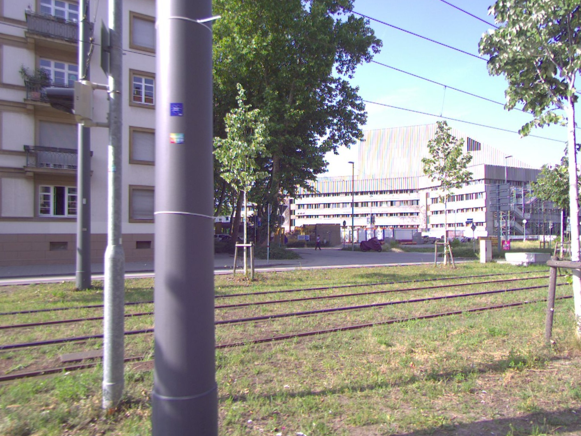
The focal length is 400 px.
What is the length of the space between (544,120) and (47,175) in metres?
21.8

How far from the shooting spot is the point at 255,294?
1035cm

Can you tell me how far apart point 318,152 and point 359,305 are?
17531 mm

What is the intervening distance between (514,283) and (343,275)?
17.1 ft

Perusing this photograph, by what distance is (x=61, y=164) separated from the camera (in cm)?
2096

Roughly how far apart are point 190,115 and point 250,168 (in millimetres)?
10703

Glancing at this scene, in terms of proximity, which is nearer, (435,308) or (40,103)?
(40,103)

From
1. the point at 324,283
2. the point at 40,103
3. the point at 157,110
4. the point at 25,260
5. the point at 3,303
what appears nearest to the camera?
the point at 157,110

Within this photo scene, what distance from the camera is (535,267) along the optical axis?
55.2 feet

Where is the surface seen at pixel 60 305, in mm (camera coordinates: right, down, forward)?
(-5151, 1879, 8904)

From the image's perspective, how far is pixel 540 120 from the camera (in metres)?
5.36

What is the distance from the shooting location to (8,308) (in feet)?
28.3

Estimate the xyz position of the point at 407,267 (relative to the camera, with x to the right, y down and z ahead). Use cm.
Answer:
(484, 196, 1678)

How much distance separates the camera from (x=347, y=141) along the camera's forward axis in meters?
28.7

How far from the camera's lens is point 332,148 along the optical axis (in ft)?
92.8

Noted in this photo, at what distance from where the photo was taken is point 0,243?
63.4 feet

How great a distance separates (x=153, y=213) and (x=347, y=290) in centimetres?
930

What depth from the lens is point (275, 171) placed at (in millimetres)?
26985

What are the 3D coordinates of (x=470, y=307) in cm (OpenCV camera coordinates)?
(361, 173, 818)

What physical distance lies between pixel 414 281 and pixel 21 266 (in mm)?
17816

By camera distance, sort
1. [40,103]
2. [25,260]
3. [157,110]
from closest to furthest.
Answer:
[157,110] → [40,103] → [25,260]

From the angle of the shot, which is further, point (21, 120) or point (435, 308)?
point (21, 120)

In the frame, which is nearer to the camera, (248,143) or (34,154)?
(248,143)
